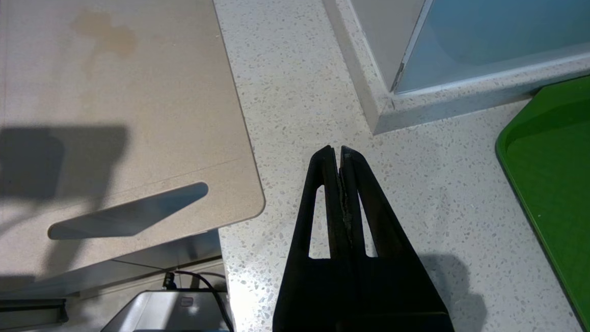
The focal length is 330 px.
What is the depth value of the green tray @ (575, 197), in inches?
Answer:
approximately 11.7 inches
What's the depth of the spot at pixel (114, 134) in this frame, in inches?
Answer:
approximately 13.8 inches
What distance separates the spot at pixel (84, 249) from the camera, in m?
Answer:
approximately 0.310 meters
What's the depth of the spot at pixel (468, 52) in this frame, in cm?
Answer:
approximately 26.6 centimeters
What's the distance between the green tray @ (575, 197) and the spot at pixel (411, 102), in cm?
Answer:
approximately 18.3 centimeters
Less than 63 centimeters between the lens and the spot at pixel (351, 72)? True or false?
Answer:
true
